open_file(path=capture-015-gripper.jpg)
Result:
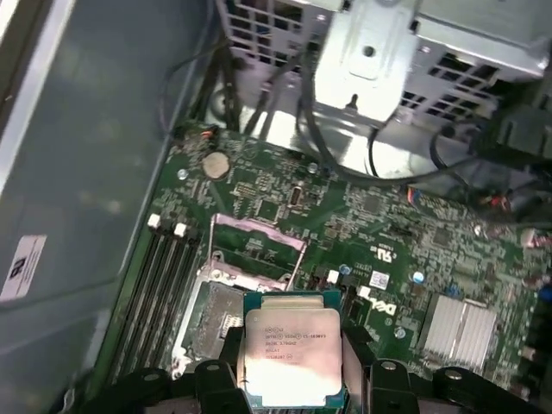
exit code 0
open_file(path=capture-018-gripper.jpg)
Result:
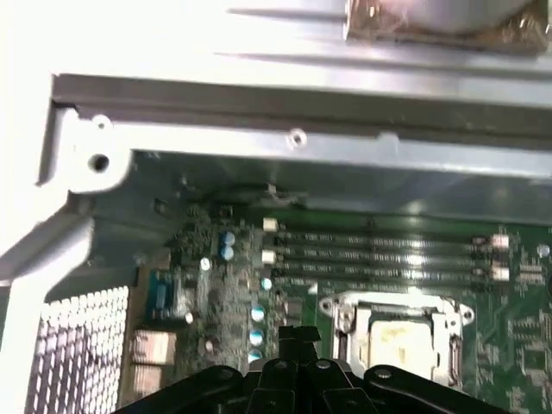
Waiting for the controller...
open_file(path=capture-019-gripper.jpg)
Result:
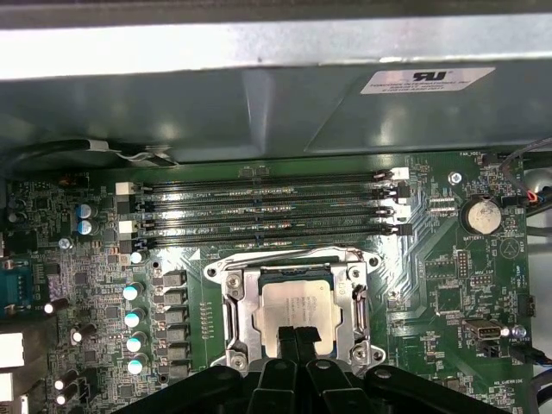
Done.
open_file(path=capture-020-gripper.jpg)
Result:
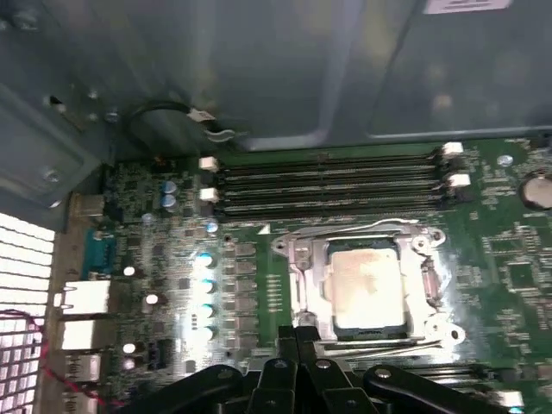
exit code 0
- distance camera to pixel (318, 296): 7.6 inches.
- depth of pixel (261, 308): 7.8 inches.
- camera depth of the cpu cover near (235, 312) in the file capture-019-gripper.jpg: 7.6 inches.
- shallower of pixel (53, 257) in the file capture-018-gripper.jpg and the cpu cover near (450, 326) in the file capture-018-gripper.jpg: Pixel (53, 257) in the file capture-018-gripper.jpg.
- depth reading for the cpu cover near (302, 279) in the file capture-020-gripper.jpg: 7.8 inches.
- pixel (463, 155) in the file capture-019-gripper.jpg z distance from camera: 8.0 inches.
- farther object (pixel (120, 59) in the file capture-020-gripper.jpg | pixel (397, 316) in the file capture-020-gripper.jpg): Pixel (397, 316) in the file capture-020-gripper.jpg.
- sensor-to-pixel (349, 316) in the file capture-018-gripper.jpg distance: 8.7 inches.
